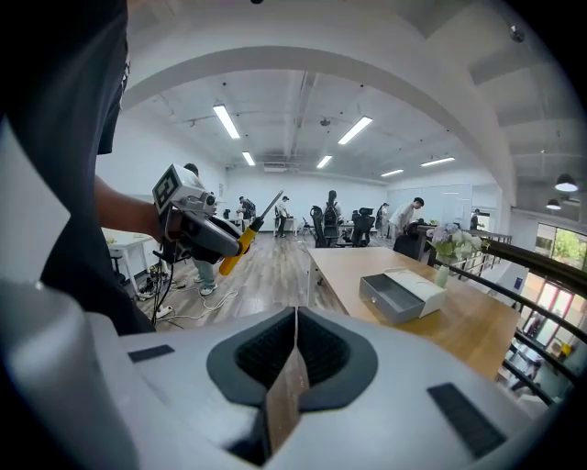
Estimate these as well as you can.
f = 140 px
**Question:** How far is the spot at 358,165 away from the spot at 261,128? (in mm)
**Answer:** 4172 millimeters

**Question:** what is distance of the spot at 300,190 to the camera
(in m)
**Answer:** 5.498 meters

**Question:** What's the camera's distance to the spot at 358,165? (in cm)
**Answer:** 528.6 centimeters

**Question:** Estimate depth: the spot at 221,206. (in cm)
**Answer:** 512.5 centimeters

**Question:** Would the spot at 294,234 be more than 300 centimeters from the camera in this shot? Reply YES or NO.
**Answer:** YES

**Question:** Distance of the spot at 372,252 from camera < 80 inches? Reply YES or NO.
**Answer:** YES

